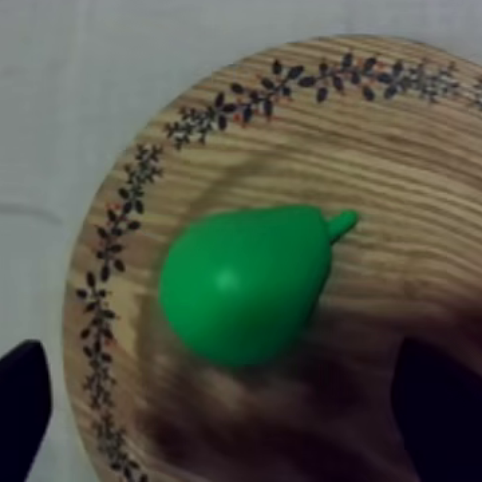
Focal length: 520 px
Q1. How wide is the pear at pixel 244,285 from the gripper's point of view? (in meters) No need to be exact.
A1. 0.07

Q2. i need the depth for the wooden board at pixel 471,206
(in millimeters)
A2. 231

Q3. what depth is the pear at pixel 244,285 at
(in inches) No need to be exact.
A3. 9

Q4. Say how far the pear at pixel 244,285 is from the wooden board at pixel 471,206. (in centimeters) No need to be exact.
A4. 12

